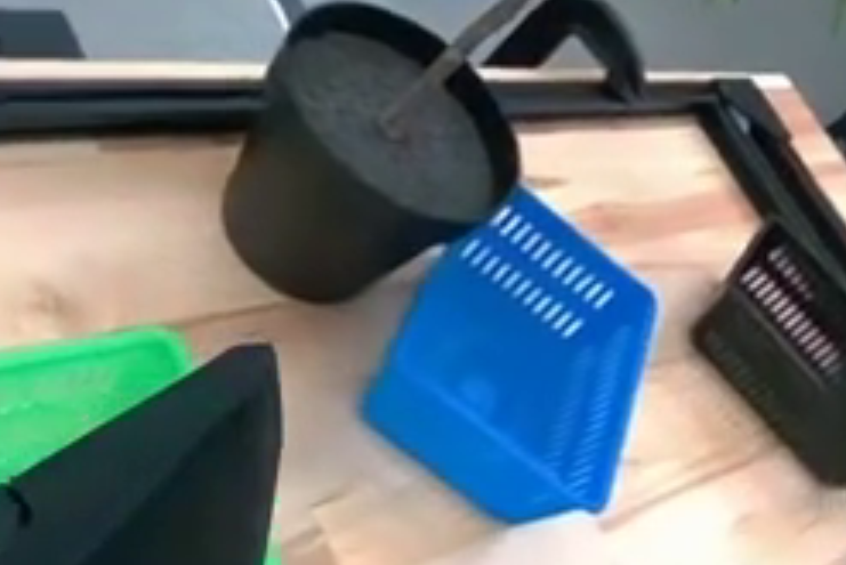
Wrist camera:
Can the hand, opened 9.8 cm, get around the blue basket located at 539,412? No.
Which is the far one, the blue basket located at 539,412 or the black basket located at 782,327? black basket
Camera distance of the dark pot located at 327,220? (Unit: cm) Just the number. 46.5
